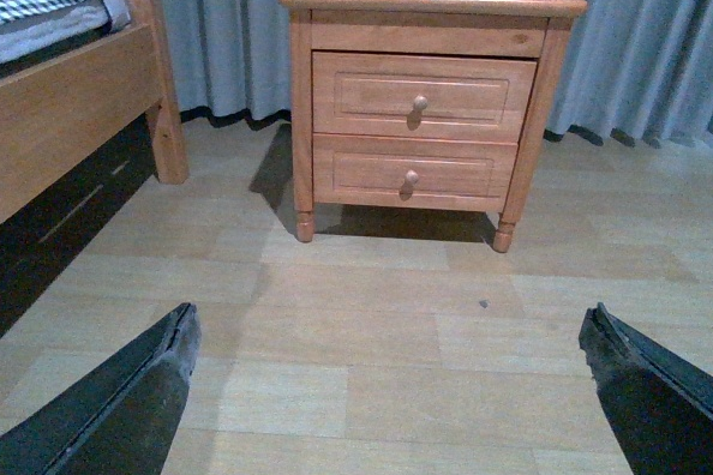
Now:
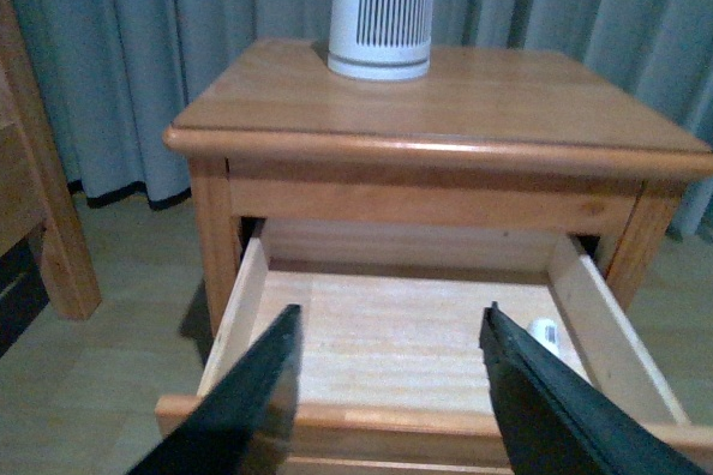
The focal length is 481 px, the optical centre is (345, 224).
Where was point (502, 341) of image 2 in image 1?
on the gripper
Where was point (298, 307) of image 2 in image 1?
on the gripper
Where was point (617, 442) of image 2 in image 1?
on the gripper
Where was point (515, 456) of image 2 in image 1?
on the gripper
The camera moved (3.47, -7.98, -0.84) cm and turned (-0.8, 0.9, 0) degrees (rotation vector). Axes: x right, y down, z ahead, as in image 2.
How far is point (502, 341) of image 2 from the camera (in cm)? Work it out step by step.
In image 1: it moves with the camera, so can't triangulate
Depth ≈ 8.9 cm
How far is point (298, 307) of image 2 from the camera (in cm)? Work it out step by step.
In image 1: it moves with the camera, so can't triangulate
Depth ≈ 9.9 cm
